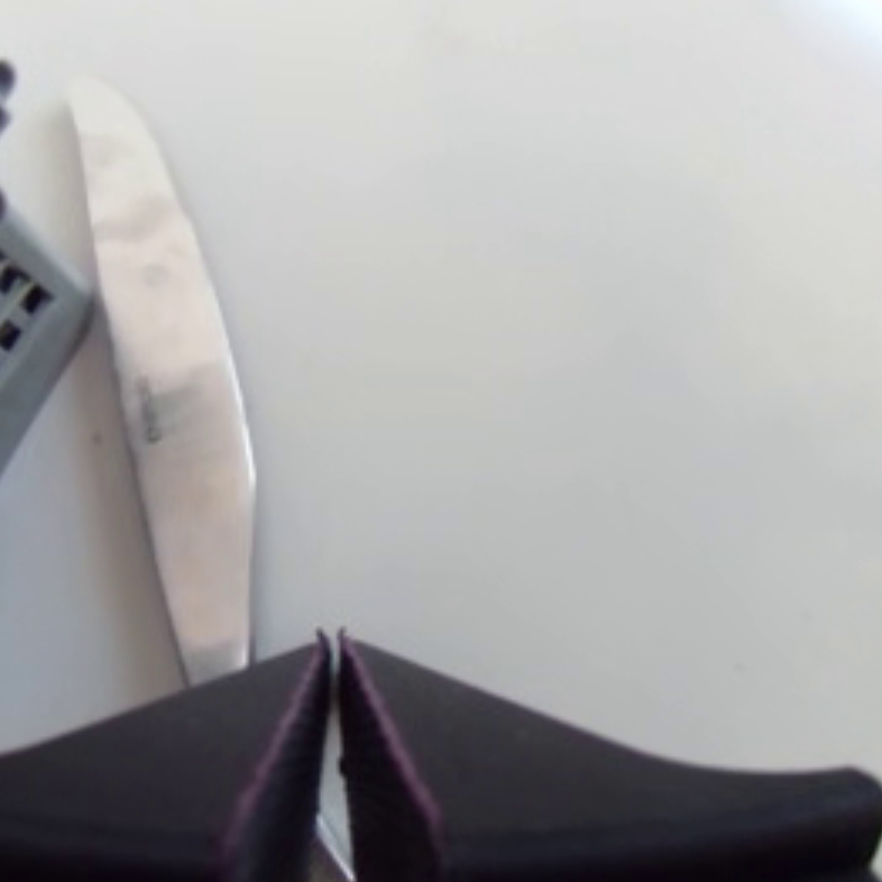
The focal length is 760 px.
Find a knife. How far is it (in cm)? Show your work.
Location: (156, 348)
Opposite edges: (119, 386), (235, 362)
Span in pixels = √((235 - 119)² + (386 - 362)²) = 118 px
Physical span ≈ 2.1 cm
Depth = focal length × physical span / span in pixels = 760 × 2.1 / 118 = 13.5 cm
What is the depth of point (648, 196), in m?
0.12
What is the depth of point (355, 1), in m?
0.14
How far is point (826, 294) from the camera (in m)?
0.11
